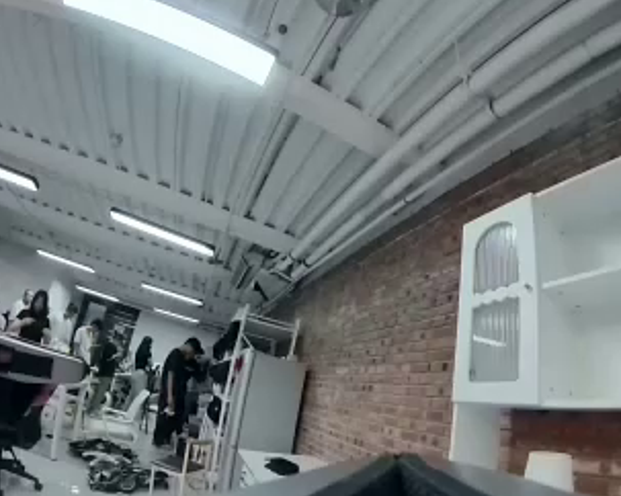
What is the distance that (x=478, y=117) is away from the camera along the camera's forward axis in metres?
1.309

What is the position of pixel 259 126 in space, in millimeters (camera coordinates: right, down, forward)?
(-407, -919, 2392)

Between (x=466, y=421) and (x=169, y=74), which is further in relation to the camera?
(x=169, y=74)

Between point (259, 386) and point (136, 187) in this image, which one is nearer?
point (259, 386)

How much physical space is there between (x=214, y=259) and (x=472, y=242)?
3.365 meters

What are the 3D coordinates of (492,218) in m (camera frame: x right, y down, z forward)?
(0.617, -0.123, 0.948)

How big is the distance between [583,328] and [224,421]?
9.801 feet

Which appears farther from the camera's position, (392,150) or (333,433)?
(333,433)

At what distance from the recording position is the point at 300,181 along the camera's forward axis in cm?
283.6

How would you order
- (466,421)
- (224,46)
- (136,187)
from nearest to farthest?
(466,421) < (224,46) < (136,187)

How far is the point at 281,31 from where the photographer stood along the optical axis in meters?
1.650

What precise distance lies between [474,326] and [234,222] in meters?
3.129

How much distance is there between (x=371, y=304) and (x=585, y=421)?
1652 mm

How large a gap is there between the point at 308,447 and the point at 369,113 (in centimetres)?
262.9

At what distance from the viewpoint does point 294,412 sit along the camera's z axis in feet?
8.570

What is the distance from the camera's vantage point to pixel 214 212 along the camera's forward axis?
357.7 centimetres

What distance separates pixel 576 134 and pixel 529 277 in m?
0.911

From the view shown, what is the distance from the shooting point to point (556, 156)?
1.121 meters

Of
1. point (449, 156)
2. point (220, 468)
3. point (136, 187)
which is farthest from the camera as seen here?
point (136, 187)

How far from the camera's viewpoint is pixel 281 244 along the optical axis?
12.261 feet

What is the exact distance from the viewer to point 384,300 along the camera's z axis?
2065 millimetres

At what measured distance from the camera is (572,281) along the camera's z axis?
596 millimetres

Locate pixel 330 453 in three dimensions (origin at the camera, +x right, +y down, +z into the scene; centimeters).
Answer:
(7.9, 147.6, 195.0)
